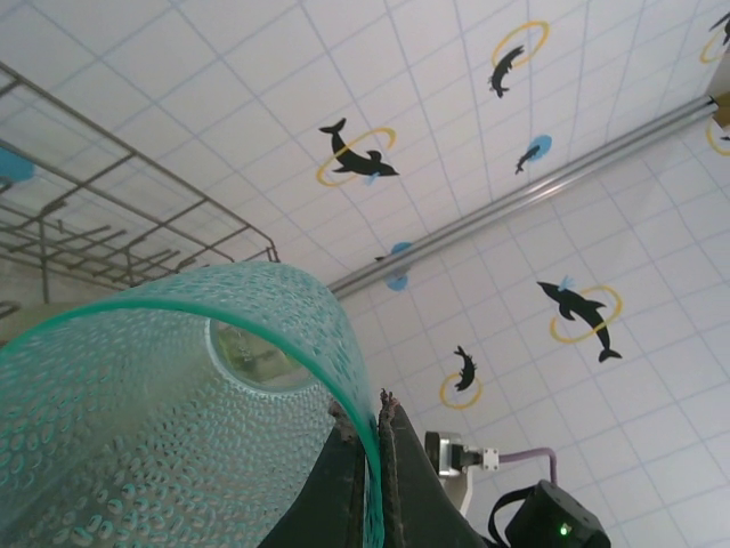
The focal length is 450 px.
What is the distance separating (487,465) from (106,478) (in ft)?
1.18

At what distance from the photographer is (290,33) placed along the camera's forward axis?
43.6 cm

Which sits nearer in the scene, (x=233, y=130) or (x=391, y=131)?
(x=233, y=130)

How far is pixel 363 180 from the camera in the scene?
69.0 cm

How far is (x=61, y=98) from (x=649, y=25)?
2.387ft

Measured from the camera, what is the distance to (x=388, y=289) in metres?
0.95

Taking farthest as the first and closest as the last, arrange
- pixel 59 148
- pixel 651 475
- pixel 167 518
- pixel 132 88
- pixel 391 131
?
pixel 651 475 → pixel 391 131 → pixel 59 148 → pixel 132 88 → pixel 167 518

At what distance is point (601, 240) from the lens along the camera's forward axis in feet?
2.75

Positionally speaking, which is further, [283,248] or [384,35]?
[283,248]

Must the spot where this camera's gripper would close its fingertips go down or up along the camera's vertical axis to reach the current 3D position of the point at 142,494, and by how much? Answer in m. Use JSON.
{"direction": "down", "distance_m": 0.026}

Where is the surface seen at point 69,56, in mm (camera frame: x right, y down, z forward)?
(-254, -189, 381)

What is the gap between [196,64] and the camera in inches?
16.87

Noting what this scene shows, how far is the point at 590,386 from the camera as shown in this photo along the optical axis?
0.78 meters

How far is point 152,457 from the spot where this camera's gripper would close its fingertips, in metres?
0.07

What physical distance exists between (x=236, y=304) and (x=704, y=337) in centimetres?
89.1

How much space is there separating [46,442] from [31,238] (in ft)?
1.51

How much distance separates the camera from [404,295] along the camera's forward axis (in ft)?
3.08

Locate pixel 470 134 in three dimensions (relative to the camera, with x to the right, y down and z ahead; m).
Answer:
(0.163, -0.217, 0.681)

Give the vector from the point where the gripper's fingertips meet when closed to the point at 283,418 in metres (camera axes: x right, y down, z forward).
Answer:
(-0.031, 0.019, 0.068)

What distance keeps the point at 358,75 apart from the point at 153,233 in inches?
13.52

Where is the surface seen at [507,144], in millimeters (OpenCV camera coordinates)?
(238, -219, 741)

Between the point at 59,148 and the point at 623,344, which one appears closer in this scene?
the point at 59,148

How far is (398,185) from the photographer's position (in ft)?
2.41

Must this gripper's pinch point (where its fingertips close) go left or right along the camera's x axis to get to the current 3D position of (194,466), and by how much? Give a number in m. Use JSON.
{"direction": "left", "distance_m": 0.053}

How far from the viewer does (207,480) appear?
13.3 cm

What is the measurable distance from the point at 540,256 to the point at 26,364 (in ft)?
2.88

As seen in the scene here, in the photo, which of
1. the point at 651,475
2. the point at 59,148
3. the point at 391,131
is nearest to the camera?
the point at 59,148
